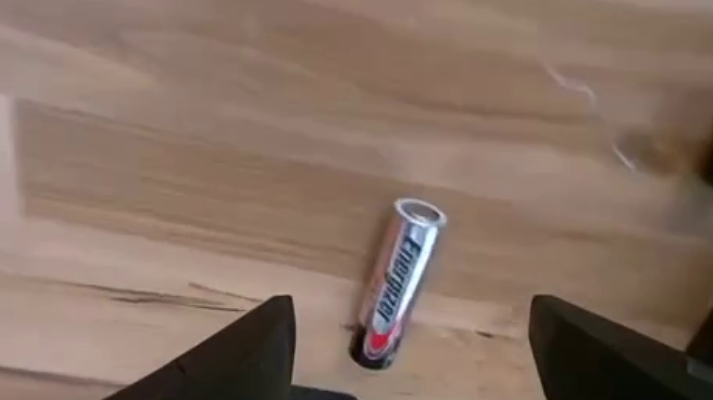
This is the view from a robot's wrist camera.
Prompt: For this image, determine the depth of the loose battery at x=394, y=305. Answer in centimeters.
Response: 14.2 centimeters.

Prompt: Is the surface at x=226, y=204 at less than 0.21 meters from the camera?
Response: Yes.

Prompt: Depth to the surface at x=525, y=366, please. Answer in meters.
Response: 0.160 meters.

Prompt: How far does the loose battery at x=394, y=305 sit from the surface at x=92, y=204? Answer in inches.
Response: 3.4 inches.

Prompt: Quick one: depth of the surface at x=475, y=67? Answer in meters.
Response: 0.119 meters.

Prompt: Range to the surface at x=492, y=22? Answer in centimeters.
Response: 11.5 centimeters.

